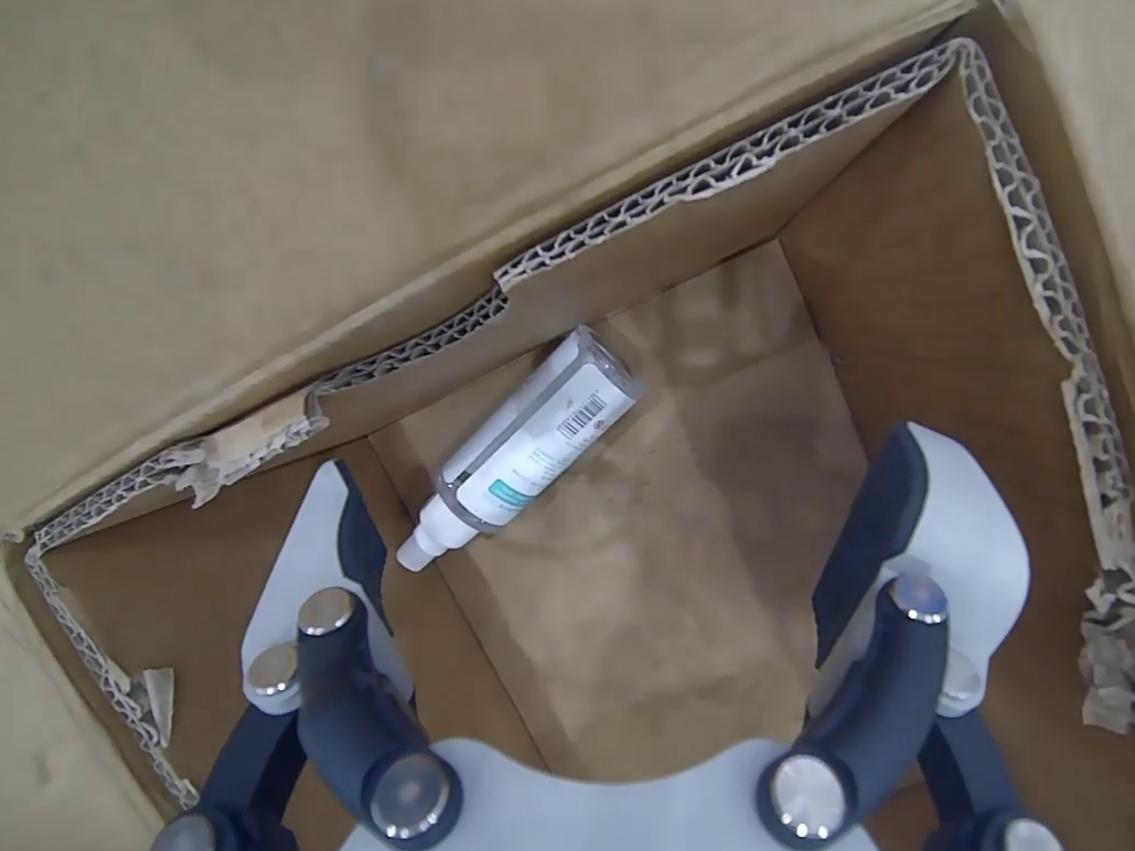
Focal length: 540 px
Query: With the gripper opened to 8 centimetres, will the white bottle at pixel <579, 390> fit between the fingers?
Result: Yep.
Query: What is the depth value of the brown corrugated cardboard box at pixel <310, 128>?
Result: 7.4 centimetres.
